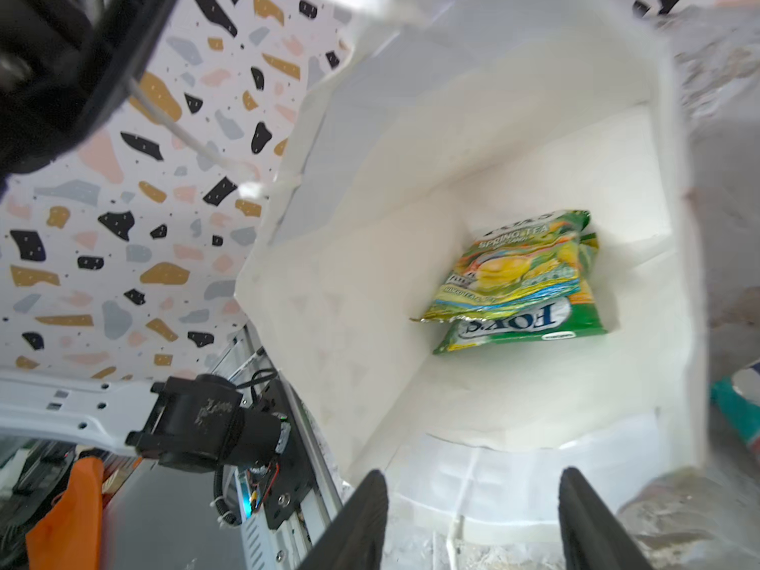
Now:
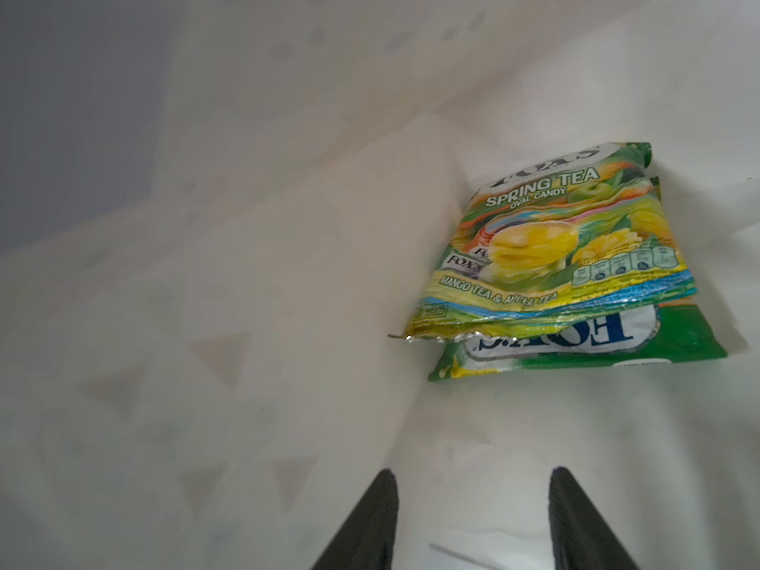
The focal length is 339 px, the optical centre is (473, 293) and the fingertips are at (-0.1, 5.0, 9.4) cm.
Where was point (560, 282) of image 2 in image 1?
[514, 288]
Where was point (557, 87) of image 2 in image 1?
[529, 175]
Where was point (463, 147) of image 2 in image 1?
[467, 211]
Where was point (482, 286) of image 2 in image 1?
[469, 292]
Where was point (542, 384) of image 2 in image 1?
[502, 356]
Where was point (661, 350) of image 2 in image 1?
[569, 326]
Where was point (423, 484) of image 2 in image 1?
[426, 405]
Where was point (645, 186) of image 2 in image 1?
[572, 236]
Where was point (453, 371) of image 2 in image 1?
[449, 346]
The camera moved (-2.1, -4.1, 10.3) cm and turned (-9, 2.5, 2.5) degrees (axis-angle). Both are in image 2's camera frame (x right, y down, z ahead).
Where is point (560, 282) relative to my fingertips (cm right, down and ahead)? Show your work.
Match in image 1: (514, 288)
Lens distortion: small
With the camera's turn undone = (514, 288) rotated by (9, -2.5, -2.5) degrees = (498, 233)
Parallax in x = 498 - 560 = -62 px
Pixels from centre = 498 - 473 = 25 px
Depth = (focal length * move right - pixels from centre * move ahead) / parallax = (339 * (-2.1) - 25 * 10.3) / (-62) = (-711.9 - 257.5) / (-62) = -969.4 / (-62) = 15.6 cm
Right of the camera = (x - centre x) * depth / focal length = (560 - 473) * 15.6 / 339 = 4.0 cm
Down from the camera = (y - centre y) * depth / focal length = (282 - 293) * 15.6 / 339 = -0.5 cm
From the fingertips = (right, down, depth) - fingertips = (4.0, -0.5, 15.6) - (-0.1, 5.0, 9.4) = (4.1, -5.5, 6.2) cm
Between the fingers? no
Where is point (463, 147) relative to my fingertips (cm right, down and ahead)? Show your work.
Match in image 1: (467, 211)
Lens distortion: small
With the camera's turn undone = (467, 211) rotated by (9, -2.5, -2.5) degrees = (446, 152)
Parallax in x = 446 - 463 = -17 px
Pixels from centre = 446 - 473 = -27 px
Depth = (focal length * move right - pixels from centre * move ahead) / parallax = (339 * (-2.1) - (-27) * 10.3) / (-17) = (-711.9 - (-278.1)) / (-17) = -433.8 / (-17) = 25.5 cm
Right of the camera ~ -0.7 cm
Down from the camera ~ -10.3 cm
From the fingertips = (right, down, depth) - fingertips = (-0.7, -10.3, 25.5) - (-0.1, 5.0, 9.4) = (-0.6, -15.3, 16.1) cm
Between the fingers? no
